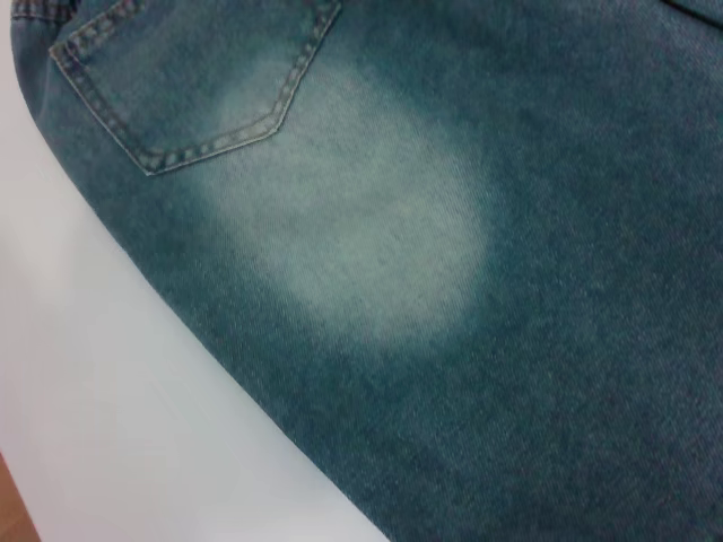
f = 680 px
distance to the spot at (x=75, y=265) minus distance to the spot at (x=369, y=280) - 58mm
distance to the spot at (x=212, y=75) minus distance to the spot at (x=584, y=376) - 101mm
